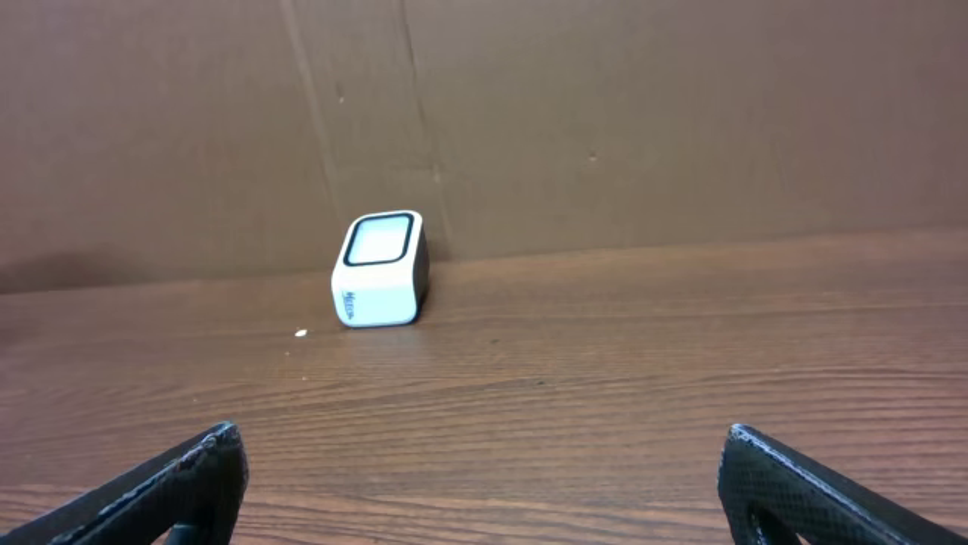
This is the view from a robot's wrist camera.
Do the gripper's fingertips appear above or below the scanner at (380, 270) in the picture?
below
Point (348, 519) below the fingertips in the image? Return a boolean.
true
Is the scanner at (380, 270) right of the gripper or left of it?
left
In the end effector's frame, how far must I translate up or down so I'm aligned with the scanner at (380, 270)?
down: 5.6 in
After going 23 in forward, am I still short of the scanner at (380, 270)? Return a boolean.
false
